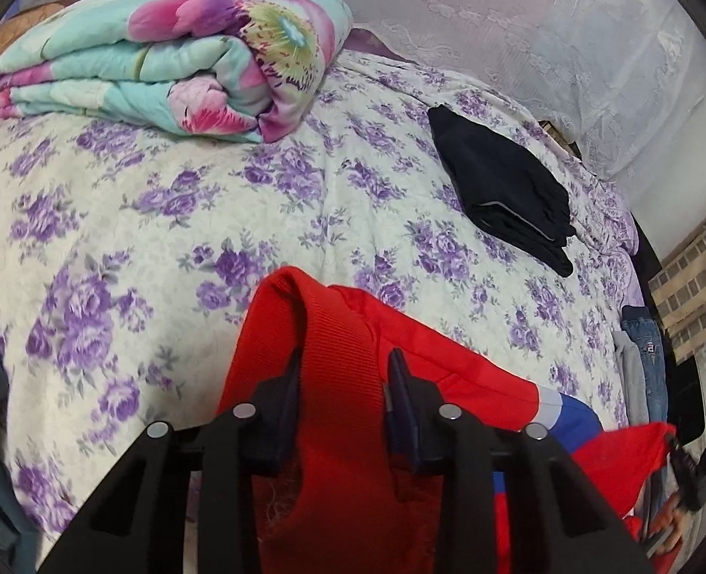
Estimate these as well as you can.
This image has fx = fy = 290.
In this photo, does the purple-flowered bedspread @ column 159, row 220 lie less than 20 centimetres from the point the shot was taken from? yes
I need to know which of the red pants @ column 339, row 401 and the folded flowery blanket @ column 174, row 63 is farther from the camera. the folded flowery blanket
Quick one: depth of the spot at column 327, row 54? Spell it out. twenty-three centimetres
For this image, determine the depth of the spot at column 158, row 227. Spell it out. thirteen centimetres
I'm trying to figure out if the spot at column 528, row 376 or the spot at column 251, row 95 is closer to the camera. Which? the spot at column 251, row 95
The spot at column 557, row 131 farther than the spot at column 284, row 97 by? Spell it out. thirty-two centimetres
